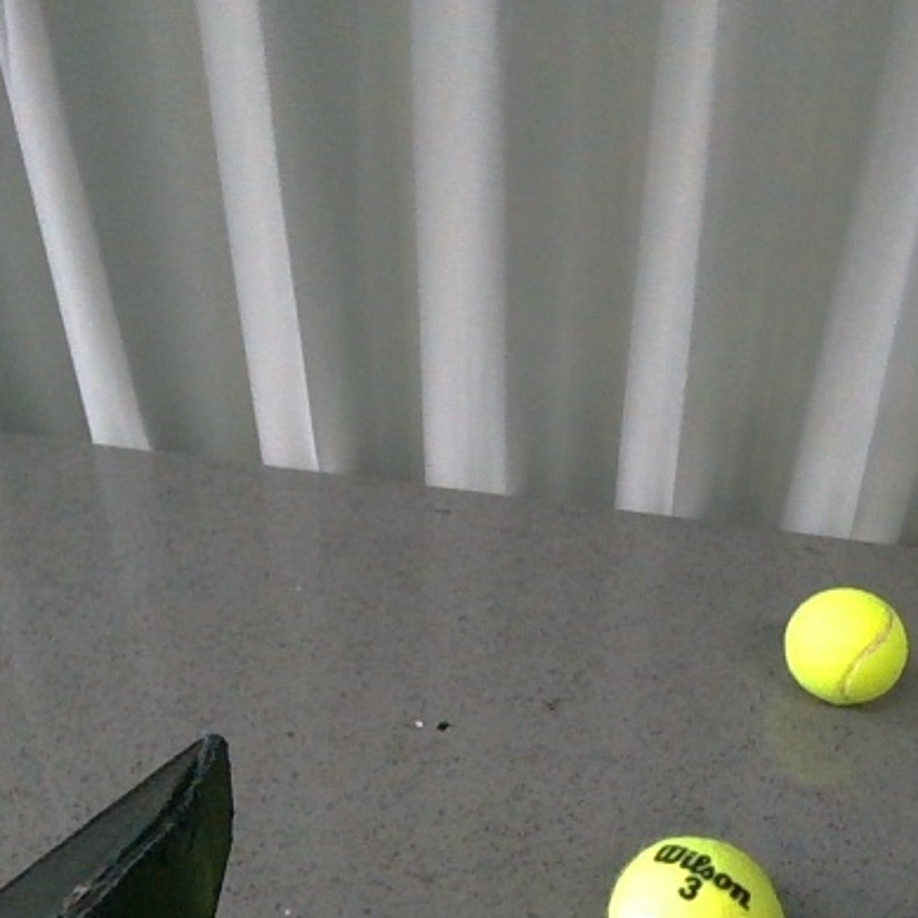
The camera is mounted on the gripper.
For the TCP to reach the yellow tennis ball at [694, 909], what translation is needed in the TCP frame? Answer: 55 mm to the right, 209 mm down and 162 mm forward
